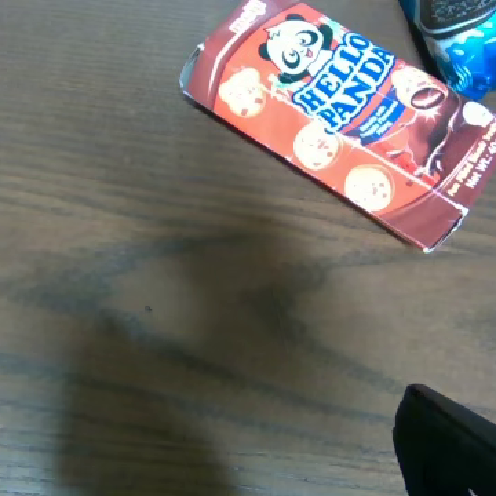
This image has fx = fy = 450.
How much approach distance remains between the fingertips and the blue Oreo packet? Approximately 0.175 m
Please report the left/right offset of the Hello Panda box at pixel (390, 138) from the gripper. 0.089 m right
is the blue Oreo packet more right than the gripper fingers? Yes
